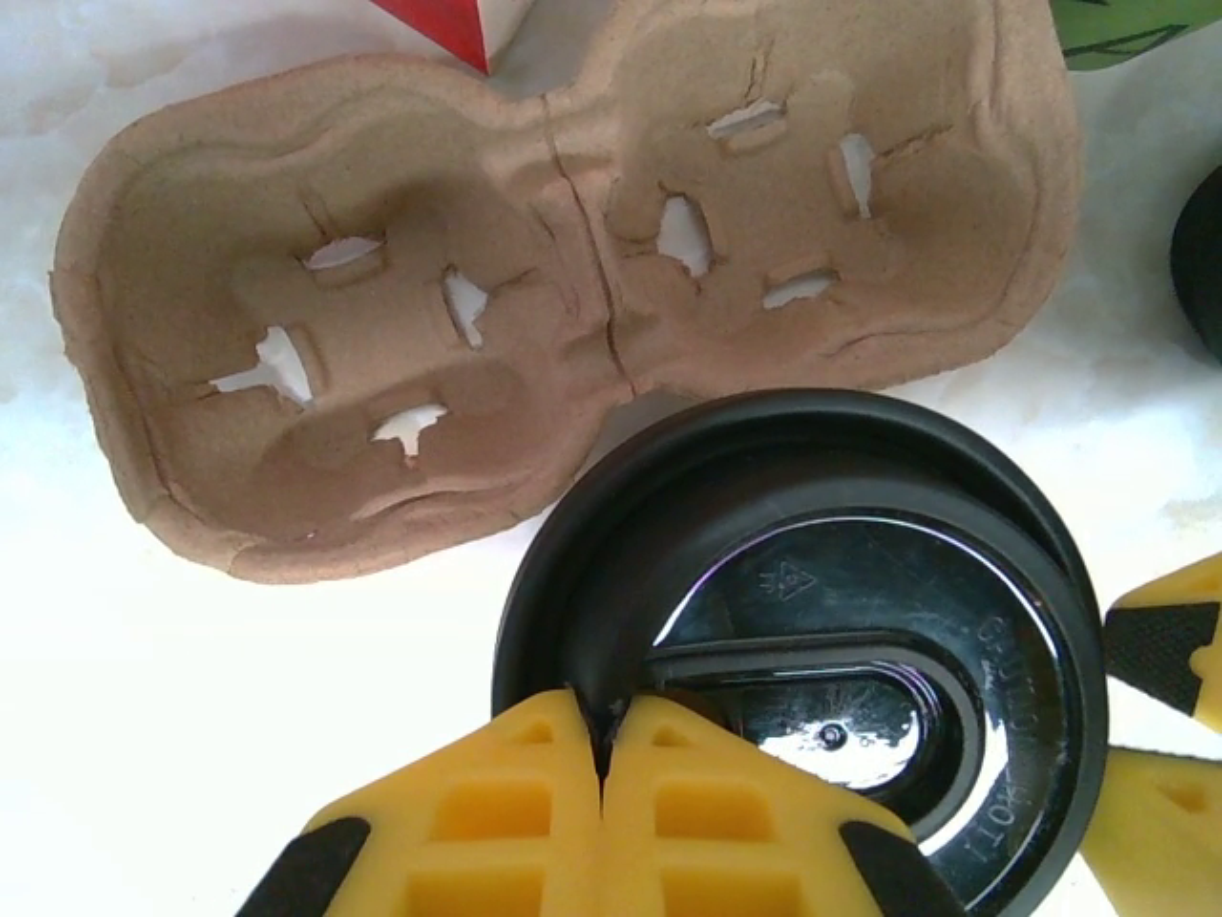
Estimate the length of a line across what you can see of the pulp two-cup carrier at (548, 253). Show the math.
Real size: about 21.1 cm
Edge pixels: (86, 397), (1070, 91)
Size in pixels = sqrt((1070 - 86)^2 + (397 - 91)^2) = 1030 px
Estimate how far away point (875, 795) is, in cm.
10.3
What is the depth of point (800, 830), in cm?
6.3
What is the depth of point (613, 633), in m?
0.087
